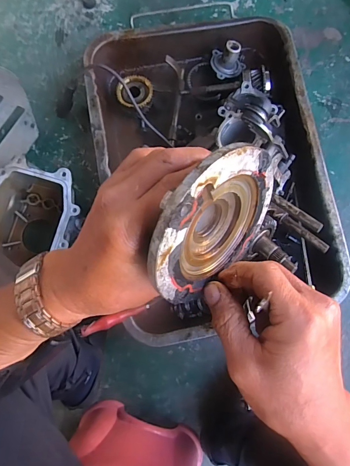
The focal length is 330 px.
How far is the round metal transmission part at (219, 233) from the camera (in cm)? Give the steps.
Edges: (149, 277), (273, 159)
Physical size ≈ 11.3 cm
Size in pixels = √((273 − 149)² + (277 − 159)²) = 171 px
Distance = focal length × physical size ÷ size in pixels = 330 × 11.3 ÷ 171 = 21.8 cm
